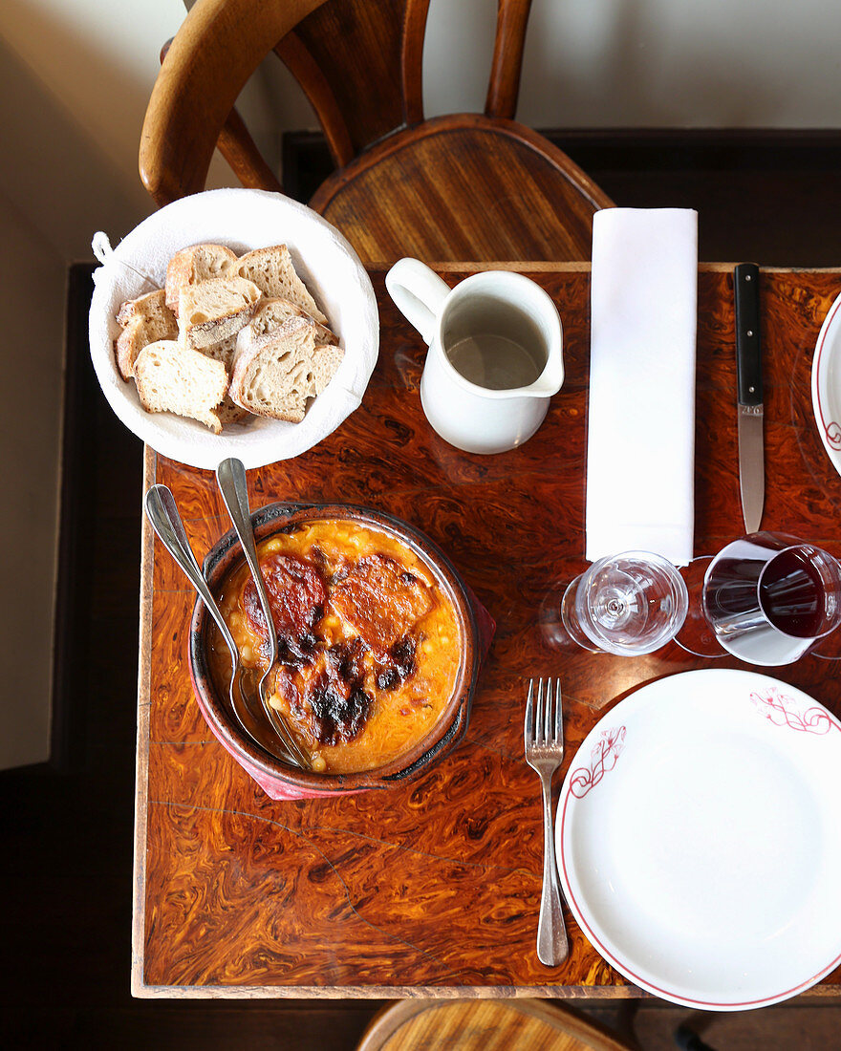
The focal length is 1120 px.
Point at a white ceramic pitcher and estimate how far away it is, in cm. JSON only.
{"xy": [483, 353], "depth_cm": 78.6}
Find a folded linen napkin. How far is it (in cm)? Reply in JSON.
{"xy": [643, 381], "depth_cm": 79.6}
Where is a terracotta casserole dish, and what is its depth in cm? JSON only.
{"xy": [366, 611], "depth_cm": 74.0}
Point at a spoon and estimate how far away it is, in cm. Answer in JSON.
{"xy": [246, 537], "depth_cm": 70.8}
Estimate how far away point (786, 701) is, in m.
0.788
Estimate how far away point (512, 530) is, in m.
0.817
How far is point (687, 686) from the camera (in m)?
0.785
